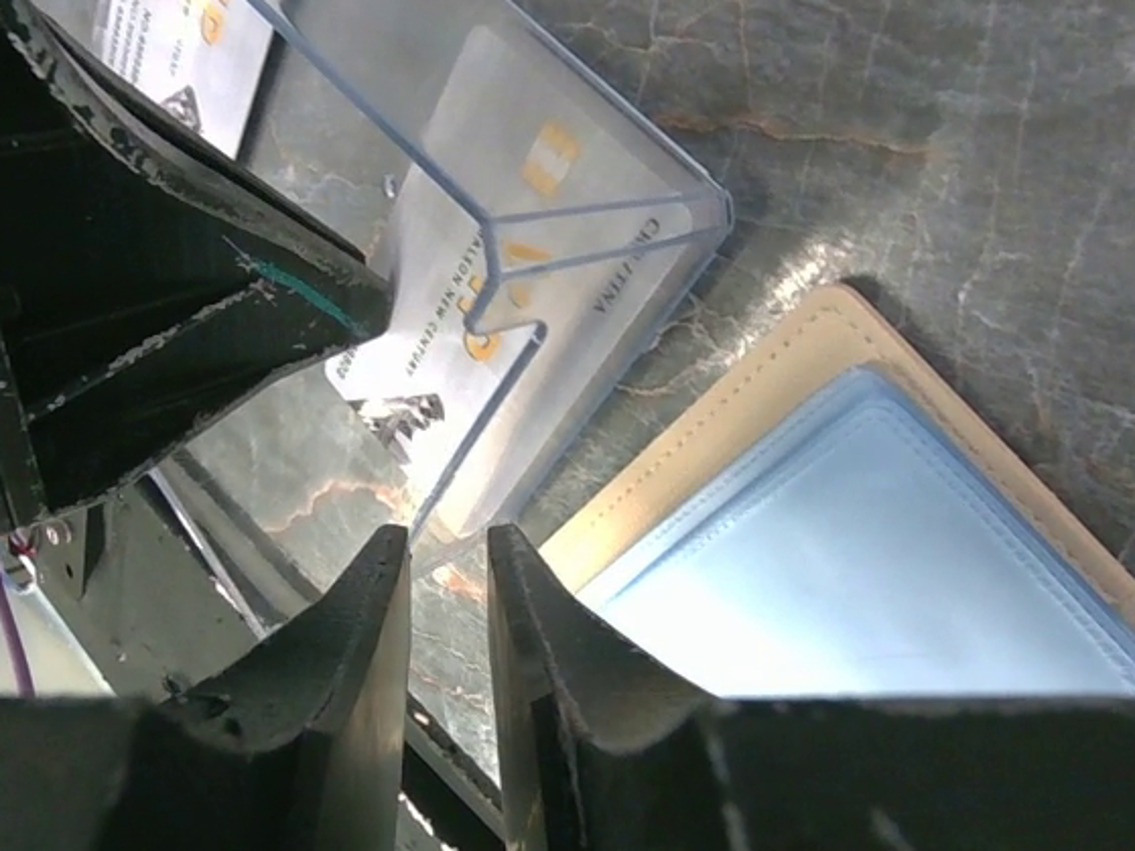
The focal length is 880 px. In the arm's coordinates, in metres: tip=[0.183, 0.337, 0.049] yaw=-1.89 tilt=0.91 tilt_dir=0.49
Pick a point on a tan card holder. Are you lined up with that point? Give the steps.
Tan card holder: pixel (835, 336)
Spot straight below the gripper: (587, 481)
Gap right in the image ≈ 0.048 m
Gap up in the image ≈ 0.037 m
Image right, in the arm's axes = (cos(yaw), sin(yaw)) = (cos(-1.89), sin(-1.89)) = (-0.314, -0.949)
Image up, in the arm's axes = (-sin(yaw), cos(yaw)) = (0.949, -0.314)
Move = gap right × image right + gap up × image up = 0.048 × (-0.314, -0.949) + 0.037 × (0.949, -0.314) = (0.020, -0.057) m
Goal = tip + move = (0.183, 0.337) + (0.020, -0.057) = (0.203, 0.280) m
Distance to move = √(0.020² + (-0.057)²) = 0.060 m
Lined up (within 0.02 m)? 0.060 ≥ 0.02, so no
